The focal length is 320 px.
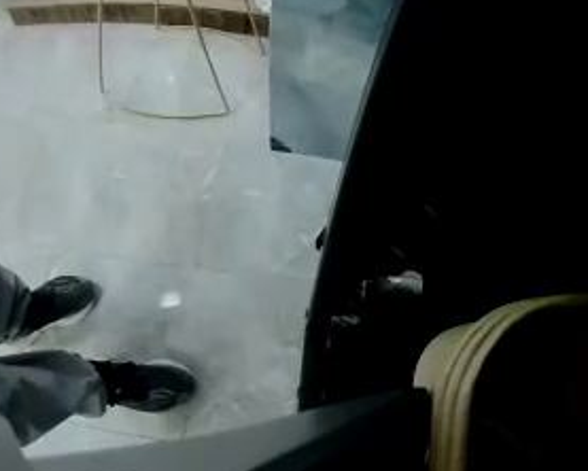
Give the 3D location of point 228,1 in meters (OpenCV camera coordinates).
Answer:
(-0.306, -0.833, 1.114)

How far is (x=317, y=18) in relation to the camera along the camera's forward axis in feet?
1.857

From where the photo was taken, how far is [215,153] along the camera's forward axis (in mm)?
970

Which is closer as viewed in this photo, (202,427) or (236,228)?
(202,427)

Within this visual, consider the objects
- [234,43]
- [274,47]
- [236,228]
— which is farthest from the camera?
[234,43]

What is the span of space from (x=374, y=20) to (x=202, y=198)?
608 millimetres

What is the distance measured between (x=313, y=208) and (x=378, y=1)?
53.6 cm

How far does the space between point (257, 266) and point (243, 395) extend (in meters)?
0.305

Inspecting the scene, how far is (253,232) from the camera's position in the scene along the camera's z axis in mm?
878

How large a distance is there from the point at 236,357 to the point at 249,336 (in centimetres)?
5.6

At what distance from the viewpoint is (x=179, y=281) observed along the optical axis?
834mm

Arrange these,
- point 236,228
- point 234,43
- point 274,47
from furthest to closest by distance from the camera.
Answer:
point 234,43
point 236,228
point 274,47

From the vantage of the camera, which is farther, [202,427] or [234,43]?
[234,43]

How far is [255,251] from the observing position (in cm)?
85.8

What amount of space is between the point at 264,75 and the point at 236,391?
950mm

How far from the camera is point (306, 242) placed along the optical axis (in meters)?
0.864

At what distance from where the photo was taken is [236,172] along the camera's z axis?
94.6 cm

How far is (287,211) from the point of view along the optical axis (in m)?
0.900

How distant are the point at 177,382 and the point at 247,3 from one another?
45.88 inches

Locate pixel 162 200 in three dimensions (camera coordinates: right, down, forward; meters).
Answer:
(-0.352, -0.090, 0.914)

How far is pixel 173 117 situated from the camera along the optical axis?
40.16 inches

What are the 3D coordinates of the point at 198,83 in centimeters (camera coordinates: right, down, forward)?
(-33.5, -48.0, 107.5)
